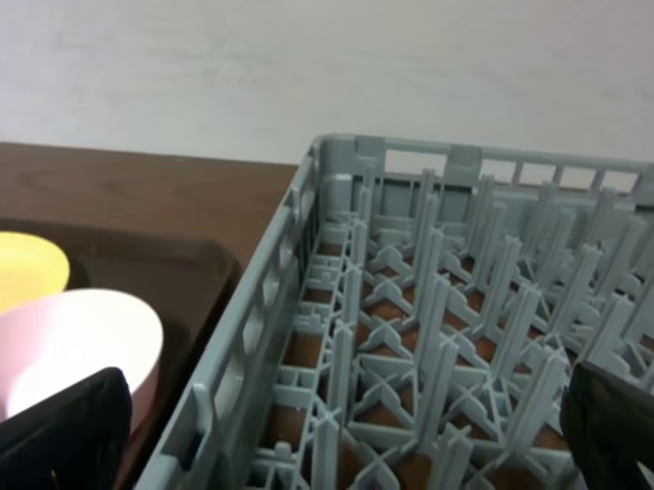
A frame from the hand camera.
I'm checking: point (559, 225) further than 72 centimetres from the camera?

No

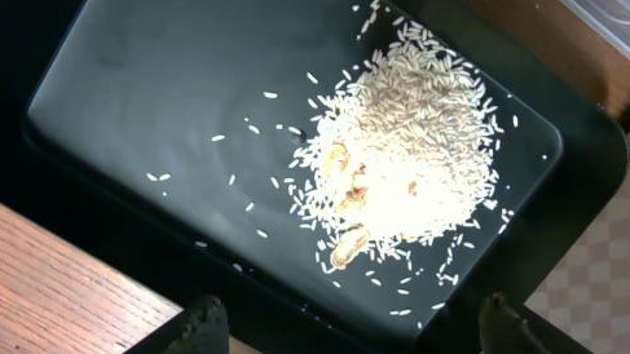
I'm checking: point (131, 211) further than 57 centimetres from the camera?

No

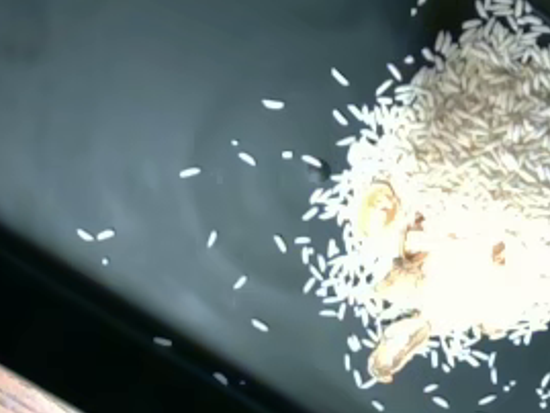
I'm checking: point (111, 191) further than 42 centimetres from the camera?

No

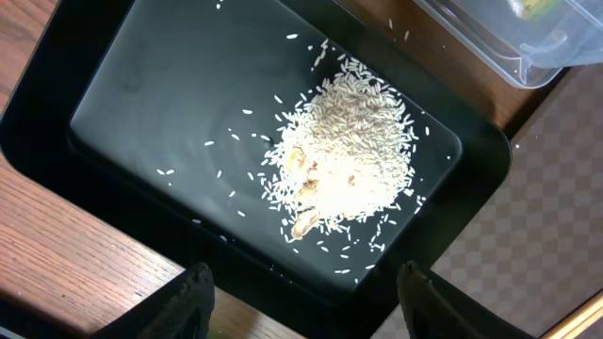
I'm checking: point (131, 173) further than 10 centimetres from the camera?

Yes

